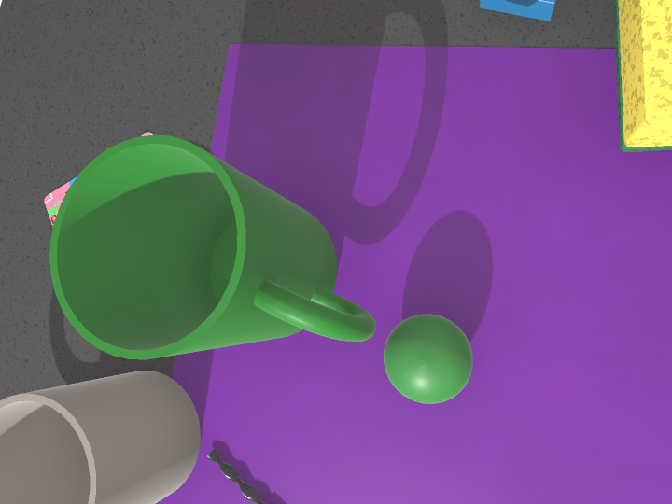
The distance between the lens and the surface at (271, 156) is 27.6 cm.
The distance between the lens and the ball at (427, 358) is 20.4 cm.
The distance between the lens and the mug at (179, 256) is 24.4 cm.
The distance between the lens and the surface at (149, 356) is 15.8 cm.
